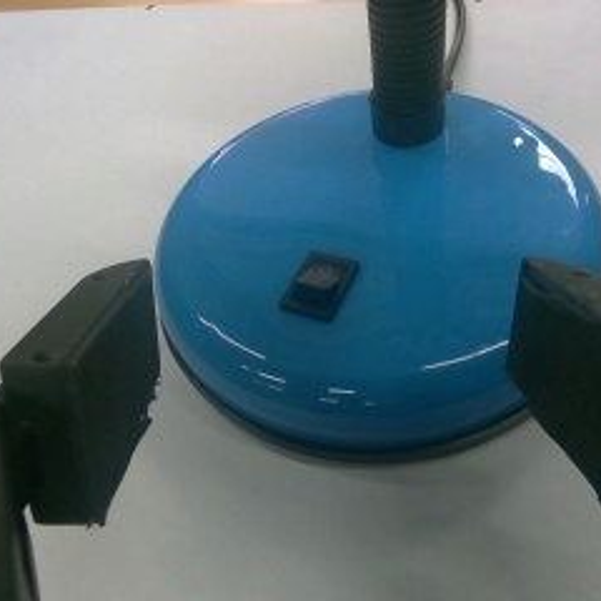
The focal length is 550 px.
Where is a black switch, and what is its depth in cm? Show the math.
Location: (326, 271)
Endpoints: (297, 273), (342, 295)
Size in the image = √((342 - 297)² + (295 - 273)²) = 50 px
Actual size ≈ 1.4 cm
Depth = focal length · actual size / size in the image = 550 · 1.4 / 50 = 15.4 cm
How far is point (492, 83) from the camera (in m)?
0.238
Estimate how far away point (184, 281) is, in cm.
16.0
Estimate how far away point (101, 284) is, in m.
0.091
